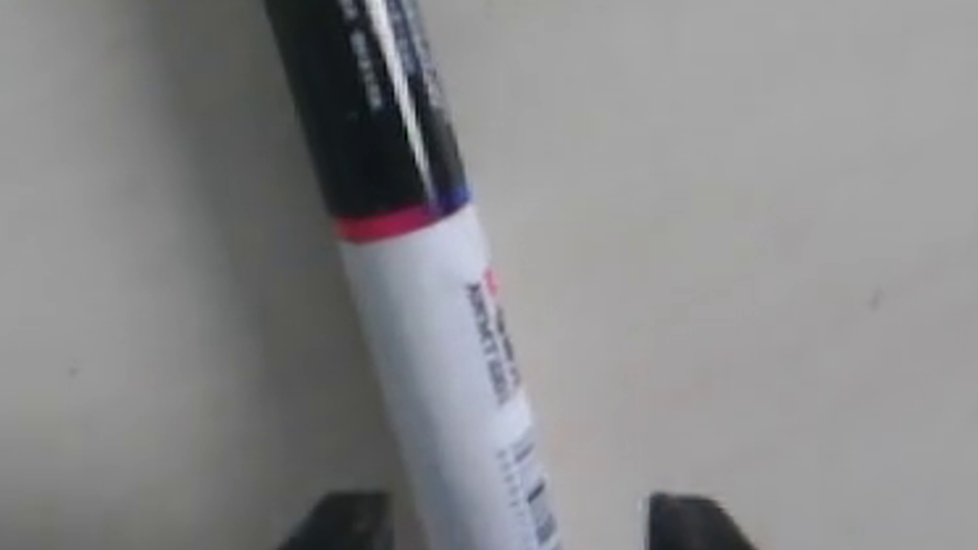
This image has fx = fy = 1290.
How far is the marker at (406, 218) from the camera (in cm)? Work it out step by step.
Real span ≈ 1.3 cm
Opposite edges: (340, 239), (470, 200)
Span in the image = √((470 - 340)² + (239 - 200)²) = 136 px
Depth = focal length · real span / span in the image = 1290 · 1.3 / 136 = 12.3 cm
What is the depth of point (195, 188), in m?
0.136
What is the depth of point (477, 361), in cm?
12.9
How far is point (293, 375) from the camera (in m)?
0.142
